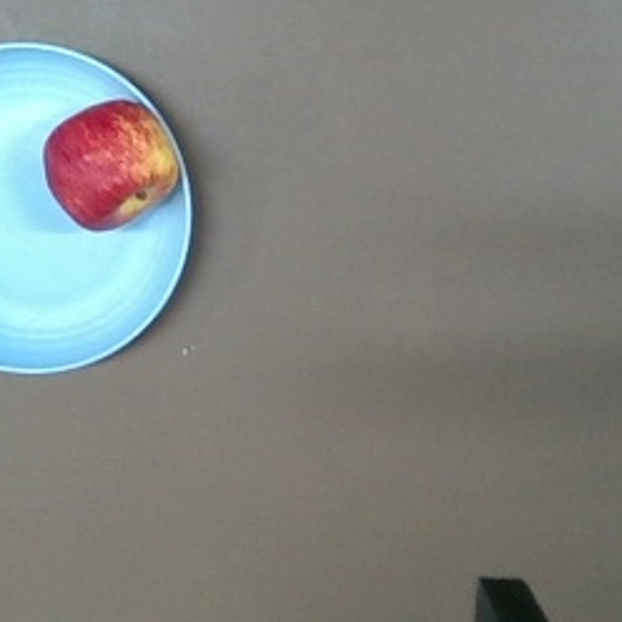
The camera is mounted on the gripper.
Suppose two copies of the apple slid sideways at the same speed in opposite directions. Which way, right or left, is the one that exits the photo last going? right
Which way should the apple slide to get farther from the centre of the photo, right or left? left
